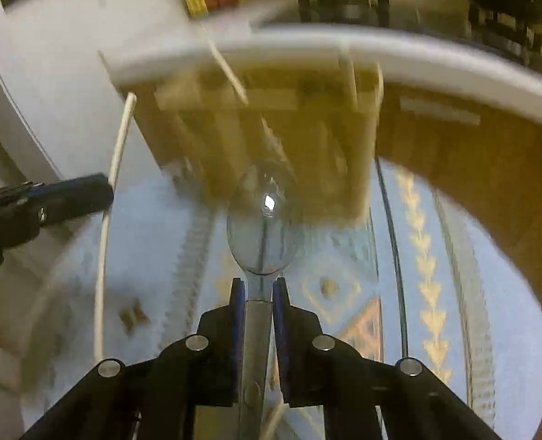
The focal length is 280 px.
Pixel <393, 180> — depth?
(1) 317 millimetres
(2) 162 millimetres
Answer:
1
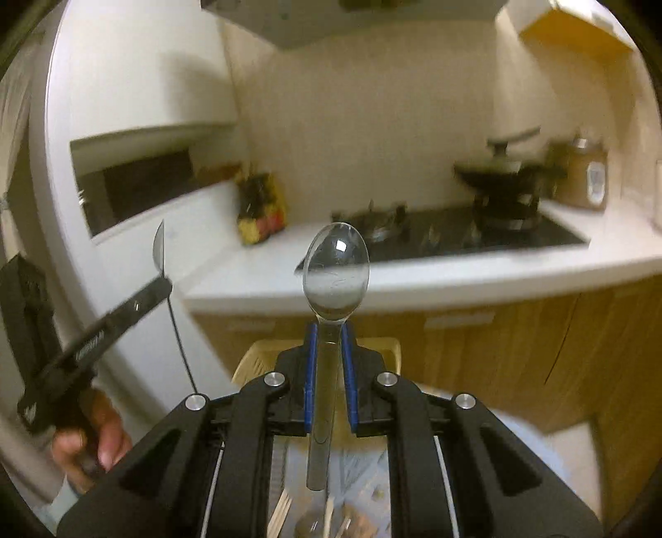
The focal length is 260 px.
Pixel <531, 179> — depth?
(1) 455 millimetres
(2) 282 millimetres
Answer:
1
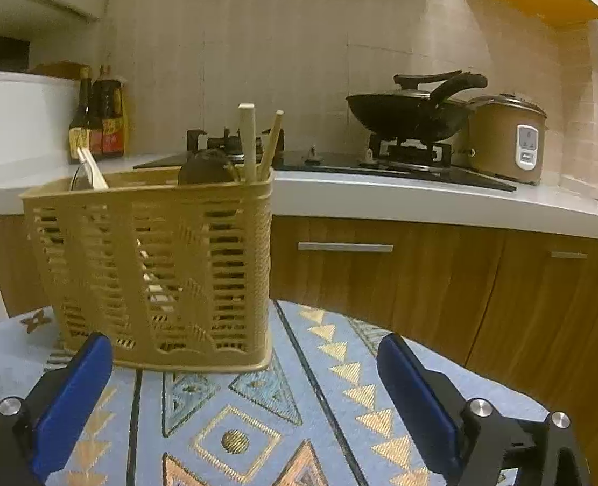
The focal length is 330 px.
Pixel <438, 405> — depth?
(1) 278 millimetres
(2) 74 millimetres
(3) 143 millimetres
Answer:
2
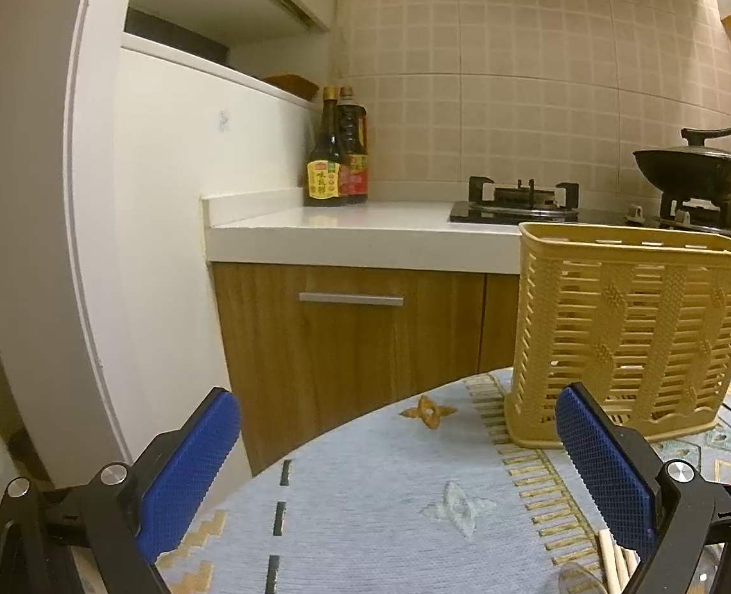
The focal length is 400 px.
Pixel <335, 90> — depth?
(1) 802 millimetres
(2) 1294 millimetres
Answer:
1
